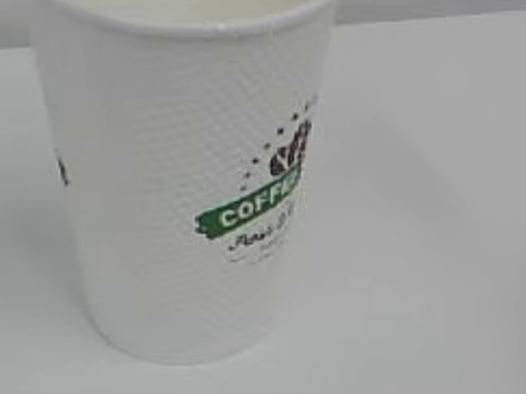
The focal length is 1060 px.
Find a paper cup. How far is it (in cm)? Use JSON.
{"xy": [185, 1], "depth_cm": 31.2}
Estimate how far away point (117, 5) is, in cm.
30.4
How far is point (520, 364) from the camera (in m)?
0.336
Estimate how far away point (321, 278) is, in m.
0.359
